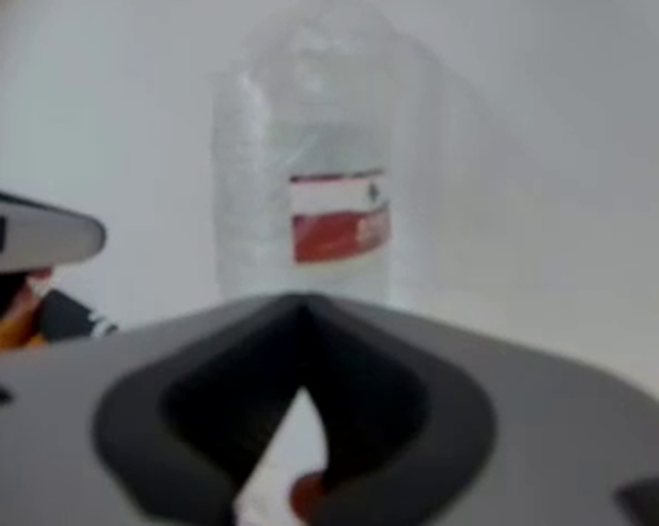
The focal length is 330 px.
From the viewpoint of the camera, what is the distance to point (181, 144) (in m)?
0.724

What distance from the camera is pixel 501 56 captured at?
0.427m

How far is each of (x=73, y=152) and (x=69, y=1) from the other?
2.237 ft

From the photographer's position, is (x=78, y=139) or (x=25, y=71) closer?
(x=78, y=139)

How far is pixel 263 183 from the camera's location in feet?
1.208

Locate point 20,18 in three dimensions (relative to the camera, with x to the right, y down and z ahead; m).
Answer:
(-1.757, -1.180, 1.045)

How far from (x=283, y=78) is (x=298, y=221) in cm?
17.1

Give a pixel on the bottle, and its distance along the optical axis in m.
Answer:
(336, 172), 0.369 m

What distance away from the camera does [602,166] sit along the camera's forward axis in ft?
1.400

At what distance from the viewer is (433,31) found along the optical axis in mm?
450

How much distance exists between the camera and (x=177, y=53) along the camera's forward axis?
0.664 m

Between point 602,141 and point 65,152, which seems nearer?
point 602,141

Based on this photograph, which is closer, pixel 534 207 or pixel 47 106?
pixel 534 207

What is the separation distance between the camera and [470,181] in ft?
1.670

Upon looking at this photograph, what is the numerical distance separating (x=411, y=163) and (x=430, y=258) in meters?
0.163

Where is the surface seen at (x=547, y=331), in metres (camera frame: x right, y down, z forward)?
(0.357, 0.134, 0.534)

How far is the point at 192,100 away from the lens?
26.68 inches

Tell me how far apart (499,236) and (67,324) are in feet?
4.387
